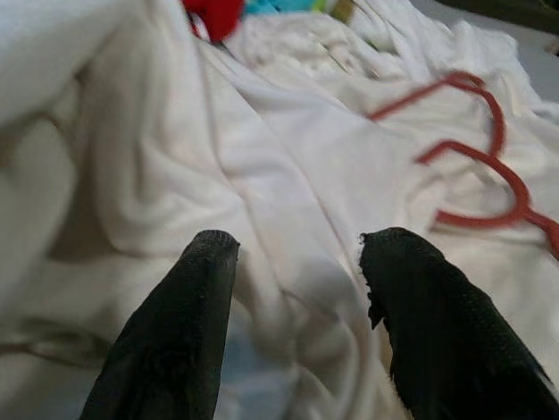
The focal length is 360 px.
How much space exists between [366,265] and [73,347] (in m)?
0.09

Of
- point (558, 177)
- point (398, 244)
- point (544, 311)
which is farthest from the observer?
point (558, 177)

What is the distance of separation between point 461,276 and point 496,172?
0.617 feet

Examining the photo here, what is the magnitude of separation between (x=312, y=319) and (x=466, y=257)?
105mm

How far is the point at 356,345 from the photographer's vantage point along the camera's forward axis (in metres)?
0.11

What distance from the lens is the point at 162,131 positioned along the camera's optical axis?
129 mm

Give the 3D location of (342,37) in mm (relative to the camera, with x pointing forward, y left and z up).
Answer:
(314, -56, 152)

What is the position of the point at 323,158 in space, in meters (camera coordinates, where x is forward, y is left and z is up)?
(0.158, -0.019, 0.022)

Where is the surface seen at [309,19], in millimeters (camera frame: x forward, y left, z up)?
(322, -27, 172)

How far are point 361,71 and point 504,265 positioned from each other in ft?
0.67

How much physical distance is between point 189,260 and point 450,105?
0.29 metres

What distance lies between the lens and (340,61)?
0.31 metres

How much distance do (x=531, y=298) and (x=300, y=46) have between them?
24.7 centimetres

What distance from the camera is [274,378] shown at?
0.11 m

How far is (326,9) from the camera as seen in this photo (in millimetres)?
339

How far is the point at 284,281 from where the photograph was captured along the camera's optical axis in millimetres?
117

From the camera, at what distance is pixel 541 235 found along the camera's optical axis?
18.0 cm

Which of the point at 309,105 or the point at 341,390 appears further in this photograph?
the point at 309,105

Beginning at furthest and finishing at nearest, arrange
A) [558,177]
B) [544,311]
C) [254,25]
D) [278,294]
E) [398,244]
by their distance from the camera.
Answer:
[254,25], [558,177], [544,311], [278,294], [398,244]

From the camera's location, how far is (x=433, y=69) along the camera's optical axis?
34.1cm

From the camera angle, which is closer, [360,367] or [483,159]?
[360,367]

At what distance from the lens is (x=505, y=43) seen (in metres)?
0.43

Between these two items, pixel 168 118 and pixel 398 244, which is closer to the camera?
pixel 398 244
